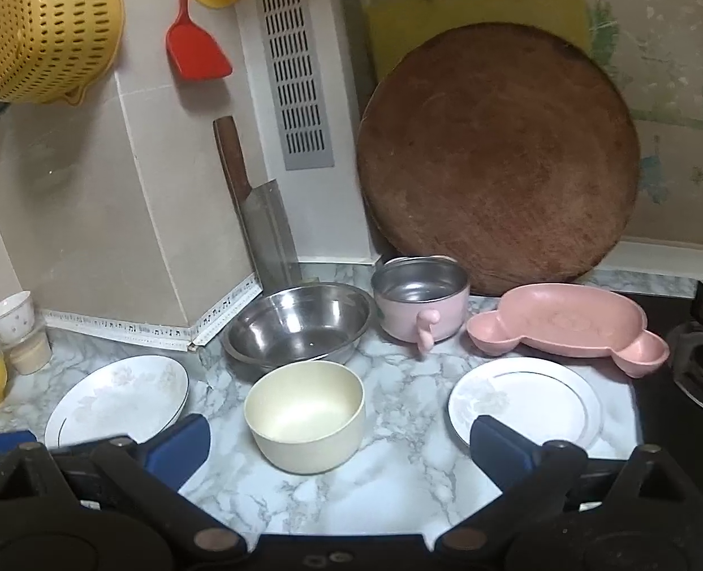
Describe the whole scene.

A marble-patterned kitchen counter holds several bowls and plates in white, cream, pink and steel. A cleaver and a large round wooden board lean against the wall behind them, while a yellow basket and a red utensil hang above. Black gripper parts with blue pads show along the bottom edge.

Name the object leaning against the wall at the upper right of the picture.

A large round wooden board

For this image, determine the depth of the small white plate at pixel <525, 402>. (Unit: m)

around 0.389 m

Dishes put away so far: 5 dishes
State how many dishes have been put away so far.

5 dishes have been put away so far.

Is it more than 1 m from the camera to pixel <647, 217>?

no

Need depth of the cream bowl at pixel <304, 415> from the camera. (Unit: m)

around 0.417 m

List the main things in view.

Plates, bowls, pink dish, pink cup, cleaver, wooden board, yellow basket, red utensil

